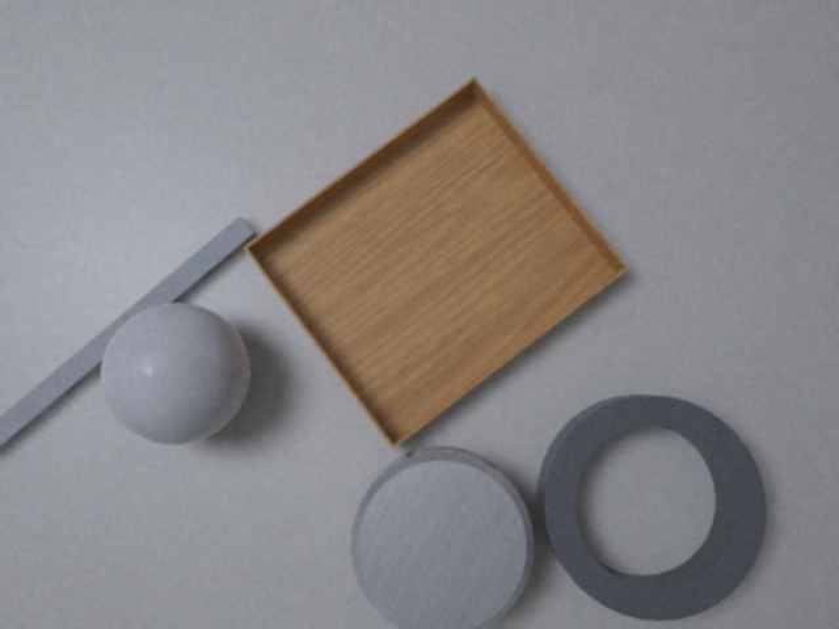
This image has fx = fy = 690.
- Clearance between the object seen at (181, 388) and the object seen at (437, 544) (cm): 7.2
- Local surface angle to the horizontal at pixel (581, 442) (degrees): 0
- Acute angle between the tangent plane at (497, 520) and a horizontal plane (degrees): 0
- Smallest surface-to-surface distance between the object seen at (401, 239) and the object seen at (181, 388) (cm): 2.7
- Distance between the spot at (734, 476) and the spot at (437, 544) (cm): 14.5
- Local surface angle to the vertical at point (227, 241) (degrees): 89
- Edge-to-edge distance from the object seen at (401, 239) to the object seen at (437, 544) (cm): 0.6
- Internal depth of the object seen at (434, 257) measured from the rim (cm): 1.6
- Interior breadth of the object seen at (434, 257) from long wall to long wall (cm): 12.3
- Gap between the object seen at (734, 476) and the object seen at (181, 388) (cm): 14.9
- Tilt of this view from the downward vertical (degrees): 6
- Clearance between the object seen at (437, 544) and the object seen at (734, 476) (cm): 0.8
